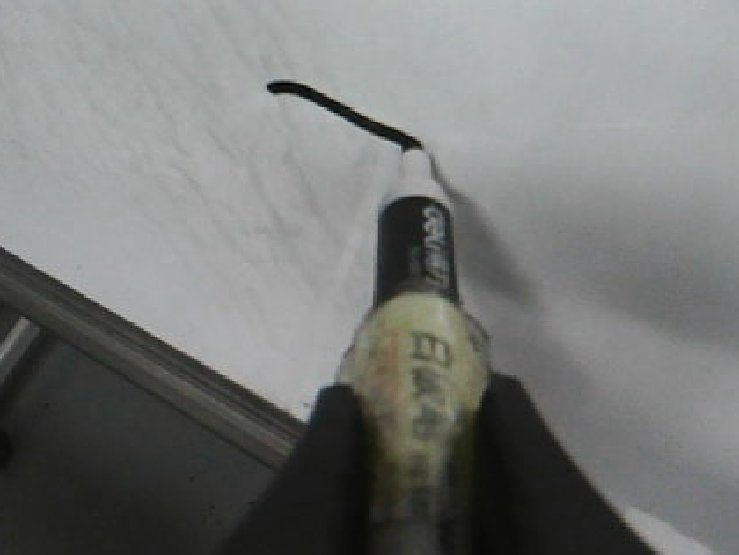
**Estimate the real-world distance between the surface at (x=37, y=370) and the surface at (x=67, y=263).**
1092 millimetres

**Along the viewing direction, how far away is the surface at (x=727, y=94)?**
142 millimetres

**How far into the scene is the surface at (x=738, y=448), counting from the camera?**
171 millimetres

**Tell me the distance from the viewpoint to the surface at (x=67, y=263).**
281 millimetres

